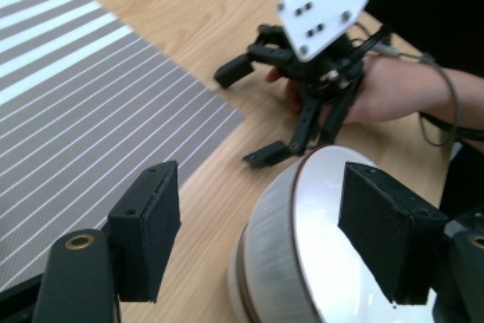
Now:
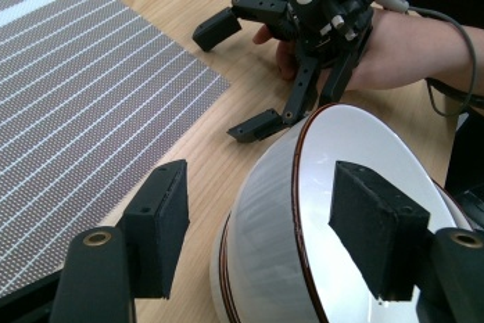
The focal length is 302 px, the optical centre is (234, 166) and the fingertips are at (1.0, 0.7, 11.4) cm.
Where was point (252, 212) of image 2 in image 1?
[262, 225]
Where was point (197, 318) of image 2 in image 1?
[215, 316]
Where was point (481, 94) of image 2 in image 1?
[467, 127]
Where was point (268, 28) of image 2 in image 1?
[278, 69]
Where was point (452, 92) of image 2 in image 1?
[442, 124]
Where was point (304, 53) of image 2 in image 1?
[307, 94]
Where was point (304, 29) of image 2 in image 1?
[306, 76]
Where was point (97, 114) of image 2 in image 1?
[134, 143]
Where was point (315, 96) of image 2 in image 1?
[317, 129]
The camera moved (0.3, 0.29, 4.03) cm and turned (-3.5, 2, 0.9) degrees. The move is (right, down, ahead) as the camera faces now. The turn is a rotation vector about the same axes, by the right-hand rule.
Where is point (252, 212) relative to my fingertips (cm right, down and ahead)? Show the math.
Same point in image 1: (262, 225)
Lens distortion: small
With the camera's turn undone = (262, 225) rotated by (3.5, -2, -0.9) degrees = (252, 206)
Shift in y = 206 - 212 = -6 px, too small to triangulate
Estimated depth ≈ 11.1 cm
Right of the camera = (x - centre x) · depth / focal length = (252 - 234) · 11.1 / 302 = 0.7 cm
Down from the camera = (y - centre y) · depth / focal length = (212 - 166) · 11.1 / 302 = 1.7 cm
Offset = (right, down, depth) - fingertips = (0.7, 1.7, 11.1) - (1.0, 0.7, 11.4) = (-0.3, 1.0, -0.3) cm
If I closed now, would that point be between the fingertips? yes
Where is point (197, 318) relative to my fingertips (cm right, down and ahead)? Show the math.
Same point in image 1: (215, 316)
Lens distortion: small
With the camera's turn undone = (215, 316) rotated by (3.5, -2, -0.9) degrees = (207, 294)
Shift in y = 294 - 318 = -24 px
Pixels from centre = 294 - 166 = 128 px
Depth = (focal length · move down - pixels from centre · move ahead) / shift = (302 · 0.29 - 128 · 4.03) / (-24) = (87.58 - 515.84) / (-24) = -428.26 / (-24) = 17.8 cm
Right of the camera = (x - centre x) · depth / focal length = (197 - 234) · 17.8 / 302 = -2.2 cm
Down from the camera = (y - centre y) · depth / focal length = (318 - 166) · 17.8 / 302 = 9.0 cm
Offset = (right, down, depth) - fingertips = (-2.2, 9.0, 17.8) - (1.0, 0.7, 11.4) = (-3.2, 8.3, 6.4) cm
If I closed now, would that point be between the fingertips? no
